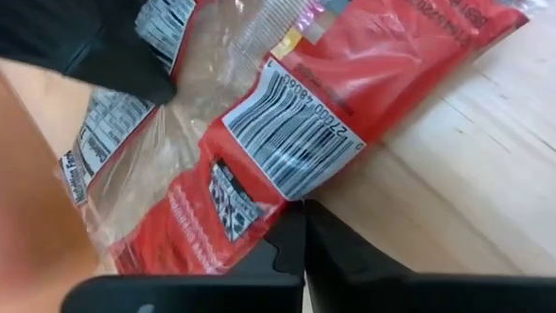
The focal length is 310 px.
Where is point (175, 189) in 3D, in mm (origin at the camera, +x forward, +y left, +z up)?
(115, 39, -13)

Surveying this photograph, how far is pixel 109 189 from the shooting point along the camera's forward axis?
0.439 feet

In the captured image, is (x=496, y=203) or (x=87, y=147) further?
(x=87, y=147)

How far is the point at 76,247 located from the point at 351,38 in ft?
0.505

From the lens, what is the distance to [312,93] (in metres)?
0.088

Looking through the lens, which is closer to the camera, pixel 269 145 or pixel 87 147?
pixel 269 145

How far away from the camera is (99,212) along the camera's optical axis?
0.136m

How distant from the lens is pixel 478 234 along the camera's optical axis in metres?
0.091

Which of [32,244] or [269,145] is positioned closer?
[269,145]

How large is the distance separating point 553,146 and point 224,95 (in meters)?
0.100

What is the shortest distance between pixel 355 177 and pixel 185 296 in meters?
0.082

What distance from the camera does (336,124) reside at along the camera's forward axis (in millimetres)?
86

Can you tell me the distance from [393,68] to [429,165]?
34 millimetres

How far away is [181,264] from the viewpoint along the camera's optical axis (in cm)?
11.0

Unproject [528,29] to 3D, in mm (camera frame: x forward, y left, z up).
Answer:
(89, -71, 36)

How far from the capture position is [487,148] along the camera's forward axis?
0.091m

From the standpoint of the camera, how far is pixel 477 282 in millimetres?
34

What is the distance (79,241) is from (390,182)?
0.146 metres

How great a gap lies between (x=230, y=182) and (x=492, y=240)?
8.0cm

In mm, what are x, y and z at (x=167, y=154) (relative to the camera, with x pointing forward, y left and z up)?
(121, 44, 1)

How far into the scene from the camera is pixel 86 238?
150 mm
